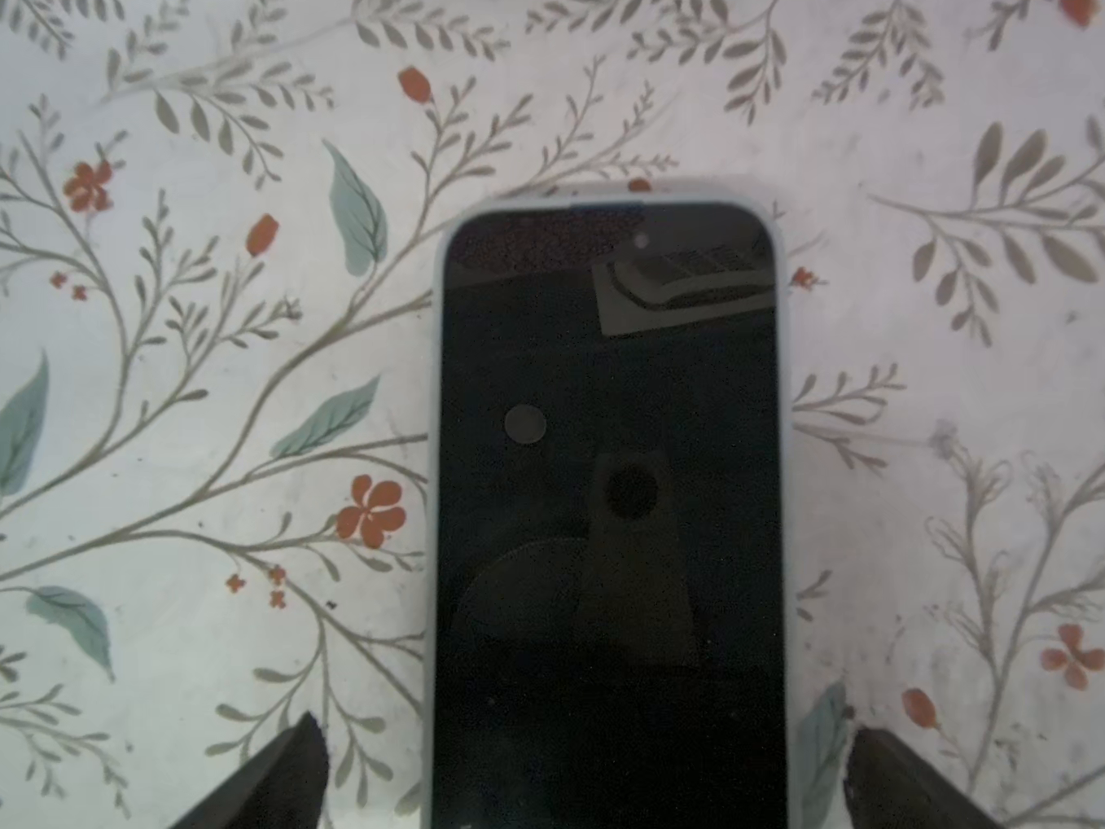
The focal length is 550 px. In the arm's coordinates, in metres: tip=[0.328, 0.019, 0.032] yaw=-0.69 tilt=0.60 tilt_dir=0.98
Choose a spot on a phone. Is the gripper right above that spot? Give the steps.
Phone: pixel (608, 814)
Where the gripper would land: (598, 724)
Offset right in the image ≈ 0.003 m
Offset up in the image ≈ -0.017 m
Image right, in the arm's axes = (cos(yaw), sin(yaw)) = (cos(-0.69), sin(-0.69)) = (0.771, -0.637)
Image up, in the arm's axes = (-sin(yaw), cos(yaw)) = (0.637, 0.771)
Move = offset right × image right + offset up × image up = 0.003 × (0.771, -0.637) + (-0.017) × (0.637, 0.771) = (-0.009, -0.015) m
Target = tip + move = (0.328, 0.019) + (-0.009, -0.015) = (0.319, 0.004) m
Length of the move = √((-0.009)² + (-0.015)²) = 0.017 m
Lined up (within 0.02 m)? 0.017 < 0.02, so yes
